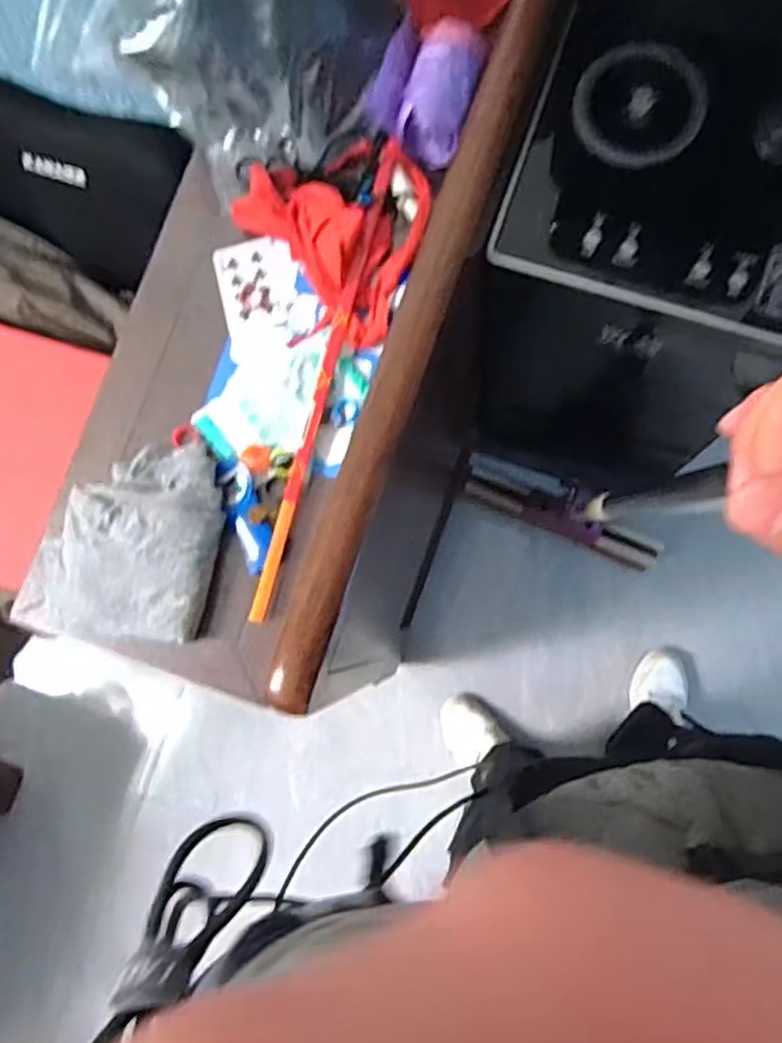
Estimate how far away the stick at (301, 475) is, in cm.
60.8
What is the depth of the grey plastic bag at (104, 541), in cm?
60.3
